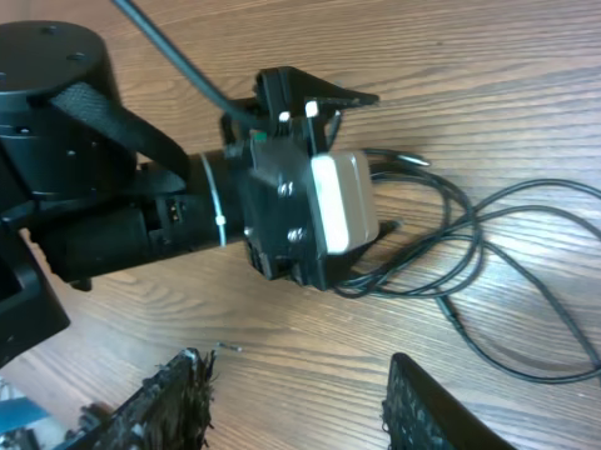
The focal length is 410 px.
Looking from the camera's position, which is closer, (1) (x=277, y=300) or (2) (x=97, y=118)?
(2) (x=97, y=118)

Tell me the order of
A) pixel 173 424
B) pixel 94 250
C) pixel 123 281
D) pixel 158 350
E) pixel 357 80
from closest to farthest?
pixel 173 424, pixel 94 250, pixel 357 80, pixel 158 350, pixel 123 281

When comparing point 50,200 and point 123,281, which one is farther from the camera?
point 123,281

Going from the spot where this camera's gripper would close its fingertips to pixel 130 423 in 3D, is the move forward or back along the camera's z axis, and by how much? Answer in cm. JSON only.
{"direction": "back", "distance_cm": 3.3}

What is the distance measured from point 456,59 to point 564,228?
17.6 centimetres

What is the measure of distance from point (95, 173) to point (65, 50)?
0.159ft

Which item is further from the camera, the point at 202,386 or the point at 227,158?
the point at 227,158

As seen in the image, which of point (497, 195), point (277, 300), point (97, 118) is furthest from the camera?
point (277, 300)

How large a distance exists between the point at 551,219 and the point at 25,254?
0.354 m

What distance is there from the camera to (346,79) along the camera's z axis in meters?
0.429

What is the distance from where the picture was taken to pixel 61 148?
0.157m

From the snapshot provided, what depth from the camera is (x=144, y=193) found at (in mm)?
205

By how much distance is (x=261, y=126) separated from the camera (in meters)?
0.212

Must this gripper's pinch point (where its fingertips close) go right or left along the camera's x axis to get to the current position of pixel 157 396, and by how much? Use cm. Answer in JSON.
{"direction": "left", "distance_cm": 2.5}

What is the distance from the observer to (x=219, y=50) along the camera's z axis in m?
0.529

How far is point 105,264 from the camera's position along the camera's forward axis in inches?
8.31

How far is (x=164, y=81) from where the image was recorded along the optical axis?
58.2cm

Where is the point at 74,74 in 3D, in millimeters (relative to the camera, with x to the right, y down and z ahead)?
(-82, -55, 147)

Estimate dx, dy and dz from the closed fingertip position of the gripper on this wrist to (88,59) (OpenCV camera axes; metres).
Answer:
(-0.081, -0.098, 0.059)

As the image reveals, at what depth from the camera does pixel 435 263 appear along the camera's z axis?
36.8 centimetres

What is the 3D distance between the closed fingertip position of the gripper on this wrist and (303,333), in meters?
0.349

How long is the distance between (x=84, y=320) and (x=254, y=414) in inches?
13.70

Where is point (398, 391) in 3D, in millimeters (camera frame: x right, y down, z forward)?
(21, 35, 84)

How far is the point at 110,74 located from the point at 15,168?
52 mm

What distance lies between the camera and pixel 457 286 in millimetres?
355

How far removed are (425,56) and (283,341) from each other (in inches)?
12.85

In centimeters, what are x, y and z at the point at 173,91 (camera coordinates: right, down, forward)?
(-17.8, -18.8, 57.0)
